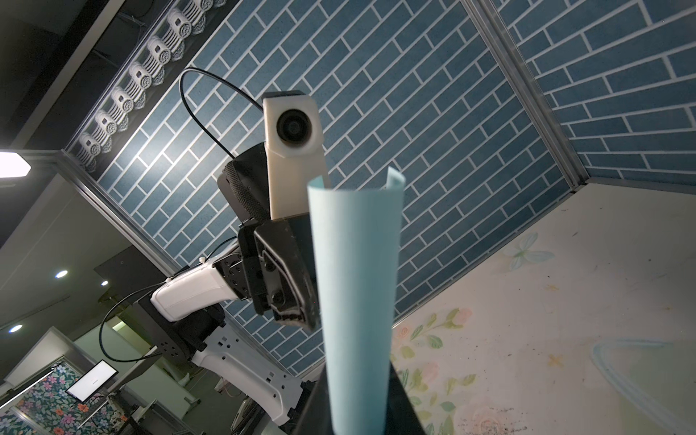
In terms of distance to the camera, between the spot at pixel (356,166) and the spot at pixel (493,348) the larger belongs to the spot at pixel (356,166).
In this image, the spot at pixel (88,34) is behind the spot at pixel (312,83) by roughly 75.2cm.
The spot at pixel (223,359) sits 40.4cm from the camera.
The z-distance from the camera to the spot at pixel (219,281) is 33.5cm.
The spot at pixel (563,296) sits 41.4cm from the camera.
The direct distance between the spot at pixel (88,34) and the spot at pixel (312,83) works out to 167.0cm.
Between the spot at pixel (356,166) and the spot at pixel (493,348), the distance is 46.3cm.
